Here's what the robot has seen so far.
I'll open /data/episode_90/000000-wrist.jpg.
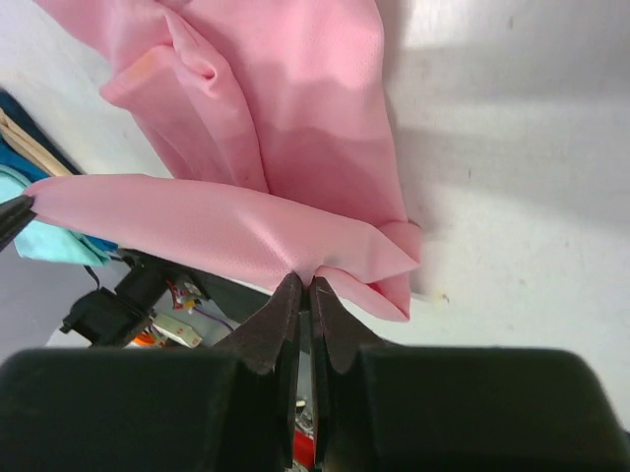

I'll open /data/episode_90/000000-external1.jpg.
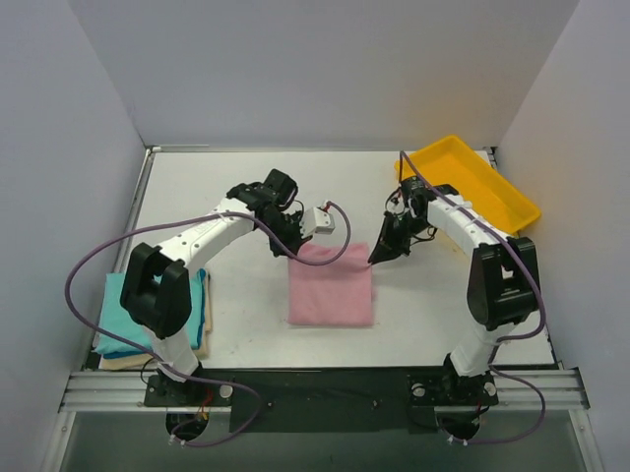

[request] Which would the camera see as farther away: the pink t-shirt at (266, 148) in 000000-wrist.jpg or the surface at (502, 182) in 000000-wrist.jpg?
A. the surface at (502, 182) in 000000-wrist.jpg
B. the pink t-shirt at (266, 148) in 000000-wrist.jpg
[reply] B
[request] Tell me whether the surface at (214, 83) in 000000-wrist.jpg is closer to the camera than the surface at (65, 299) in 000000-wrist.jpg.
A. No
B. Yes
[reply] B
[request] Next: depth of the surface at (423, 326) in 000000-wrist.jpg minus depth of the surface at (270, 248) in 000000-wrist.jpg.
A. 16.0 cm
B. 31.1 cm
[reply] A
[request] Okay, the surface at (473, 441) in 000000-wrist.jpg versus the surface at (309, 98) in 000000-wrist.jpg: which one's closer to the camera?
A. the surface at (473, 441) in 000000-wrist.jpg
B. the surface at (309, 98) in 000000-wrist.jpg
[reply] A
